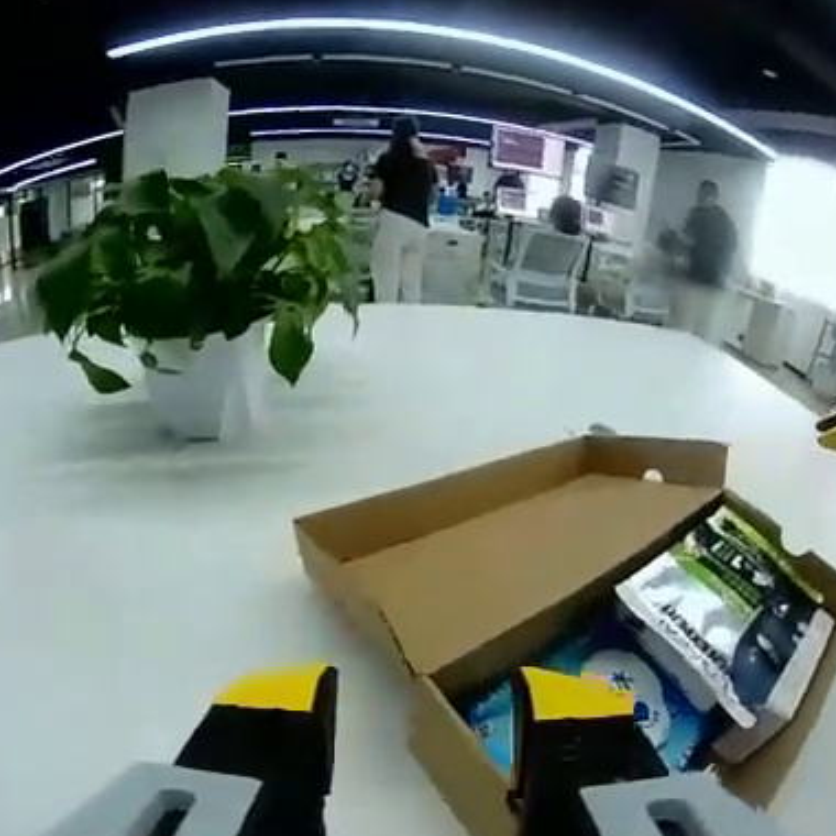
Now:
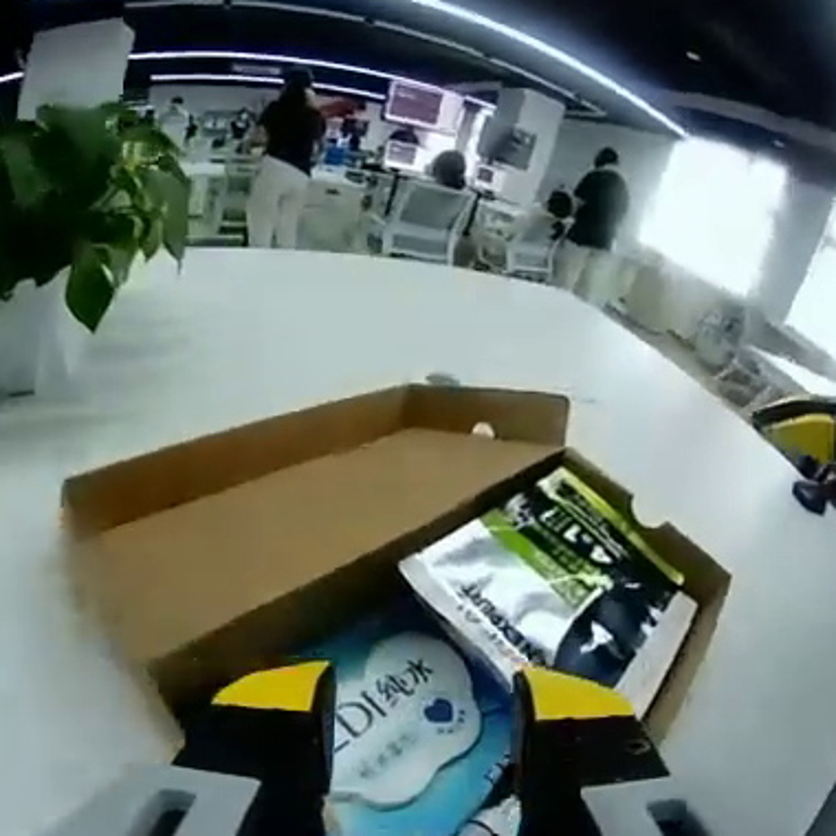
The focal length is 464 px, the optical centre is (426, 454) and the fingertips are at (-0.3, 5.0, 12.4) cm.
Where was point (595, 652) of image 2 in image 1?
[760, 658]
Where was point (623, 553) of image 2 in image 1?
[776, 577]
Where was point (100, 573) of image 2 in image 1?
[355, 599]
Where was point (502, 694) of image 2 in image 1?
[685, 699]
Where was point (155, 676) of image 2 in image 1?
[434, 683]
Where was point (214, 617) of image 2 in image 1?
[482, 633]
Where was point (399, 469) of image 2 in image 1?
[591, 511]
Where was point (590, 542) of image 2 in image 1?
[751, 568]
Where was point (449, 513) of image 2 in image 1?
[648, 547]
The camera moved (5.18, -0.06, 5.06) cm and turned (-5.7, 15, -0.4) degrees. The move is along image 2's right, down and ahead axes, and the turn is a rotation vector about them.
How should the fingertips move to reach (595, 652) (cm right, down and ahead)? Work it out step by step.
Match in image 1: (760, 658)
Lens distortion: too large to triangulate
Estimated depth ≈ 20.7 cm
Right of the camera ≈ 8.5 cm
Down from the camera ≈ 9.9 cm
From the fingertips = (right, down, depth) - fingertips = (8.5, 9.9, 20.7) - (-0.3, 5.0, 12.4) = (8.8, 4.9, 8.3) cm
If I closed now, would that point be between the fingertips? no
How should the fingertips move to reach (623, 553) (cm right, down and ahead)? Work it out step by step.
Match in image 1: (776, 577)
Lens distortion: too large to triangulate
Estimated depth ≈ 26.8 cm
Right of the camera ≈ 12.4 cm
Down from the camera ≈ 6.2 cm
From the fingertips = (right, down, depth) - fingertips = (12.4, 6.2, 26.8) - (-0.3, 5.0, 12.4) = (12.7, 1.2, 14.4) cm
If I closed now, would that point be between the fingertips? no
